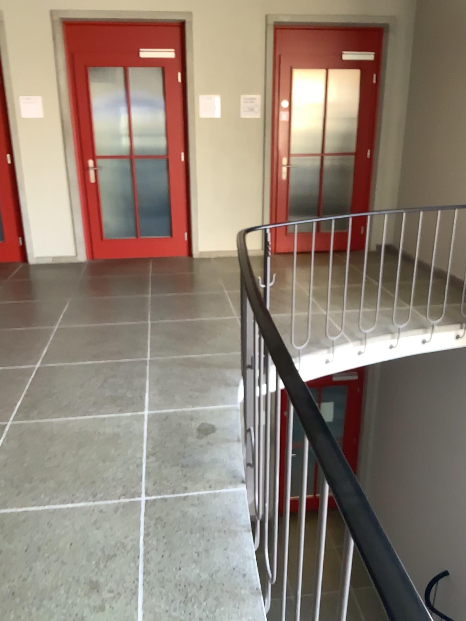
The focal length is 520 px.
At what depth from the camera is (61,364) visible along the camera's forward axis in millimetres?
3332

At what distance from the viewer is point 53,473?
2301mm

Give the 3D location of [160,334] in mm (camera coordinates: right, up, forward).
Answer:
(-532, -188, 3766)

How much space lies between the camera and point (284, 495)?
1.28 meters

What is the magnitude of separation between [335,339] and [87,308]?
2023 millimetres

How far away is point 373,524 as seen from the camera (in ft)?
2.43

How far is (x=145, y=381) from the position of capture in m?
3.10

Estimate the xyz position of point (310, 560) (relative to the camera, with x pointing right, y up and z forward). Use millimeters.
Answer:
(155, -510, 1058)

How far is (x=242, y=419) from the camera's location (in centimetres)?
178

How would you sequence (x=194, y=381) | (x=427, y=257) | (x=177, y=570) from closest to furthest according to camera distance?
(x=177, y=570) < (x=194, y=381) < (x=427, y=257)

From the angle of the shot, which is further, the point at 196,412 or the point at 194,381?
the point at 194,381

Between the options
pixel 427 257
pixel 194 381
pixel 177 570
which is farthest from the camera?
pixel 427 257

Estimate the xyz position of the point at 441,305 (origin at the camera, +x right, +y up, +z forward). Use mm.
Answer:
(1481, 22, 3727)

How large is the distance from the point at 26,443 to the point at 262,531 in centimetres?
138

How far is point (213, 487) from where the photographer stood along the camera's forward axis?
2213mm

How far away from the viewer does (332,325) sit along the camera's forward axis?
13.0 feet

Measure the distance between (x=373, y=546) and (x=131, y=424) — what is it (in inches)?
82.1

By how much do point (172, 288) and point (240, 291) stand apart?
257 centimetres

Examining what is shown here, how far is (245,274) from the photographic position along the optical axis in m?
2.38

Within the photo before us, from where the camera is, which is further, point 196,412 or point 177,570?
point 196,412

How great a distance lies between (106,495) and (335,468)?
1.55 metres

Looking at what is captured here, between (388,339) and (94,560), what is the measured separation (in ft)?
8.70
